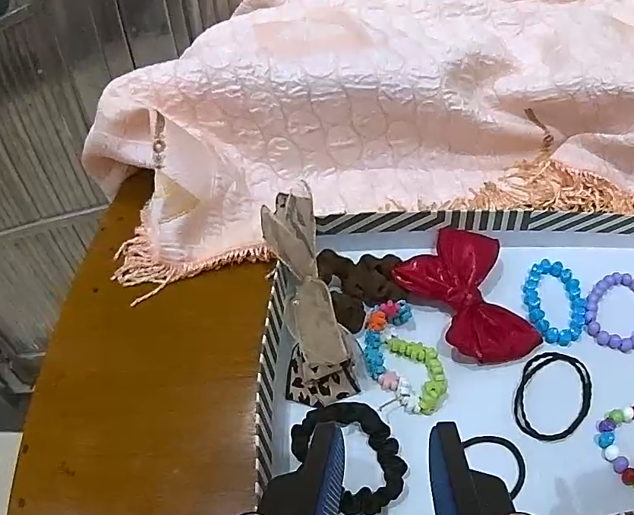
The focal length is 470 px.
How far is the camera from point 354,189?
0.417 m

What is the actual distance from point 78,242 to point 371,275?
2.721 feet

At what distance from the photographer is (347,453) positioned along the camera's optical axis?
0.247 meters

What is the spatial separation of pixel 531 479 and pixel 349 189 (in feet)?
0.938

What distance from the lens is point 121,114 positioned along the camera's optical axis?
1.205ft

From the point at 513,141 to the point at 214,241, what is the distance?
0.286 metres

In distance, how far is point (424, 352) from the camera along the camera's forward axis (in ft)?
0.915

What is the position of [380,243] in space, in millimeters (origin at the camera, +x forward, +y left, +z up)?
(351, -48, 11)

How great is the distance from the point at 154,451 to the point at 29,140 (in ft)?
2.427

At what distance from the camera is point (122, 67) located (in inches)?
26.03

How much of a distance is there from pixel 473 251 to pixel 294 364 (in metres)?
0.146

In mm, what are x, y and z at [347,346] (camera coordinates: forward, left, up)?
(260, -17, -50)

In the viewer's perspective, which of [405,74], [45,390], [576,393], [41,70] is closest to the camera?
[576,393]

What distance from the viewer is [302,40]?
1.262ft

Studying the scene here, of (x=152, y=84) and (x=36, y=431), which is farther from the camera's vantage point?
(x=152, y=84)

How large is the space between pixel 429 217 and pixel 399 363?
11.2 centimetres

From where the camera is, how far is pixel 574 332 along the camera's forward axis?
0.275 m

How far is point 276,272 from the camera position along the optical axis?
304mm

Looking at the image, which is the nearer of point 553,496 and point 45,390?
point 553,496

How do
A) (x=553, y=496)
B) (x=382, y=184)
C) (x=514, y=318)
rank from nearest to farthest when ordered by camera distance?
(x=553, y=496)
(x=514, y=318)
(x=382, y=184)

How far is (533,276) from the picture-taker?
31.4 cm

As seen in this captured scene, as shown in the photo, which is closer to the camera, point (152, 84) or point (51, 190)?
point (152, 84)

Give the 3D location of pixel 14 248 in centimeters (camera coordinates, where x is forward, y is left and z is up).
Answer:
(92.6, 70.9, 4.6)
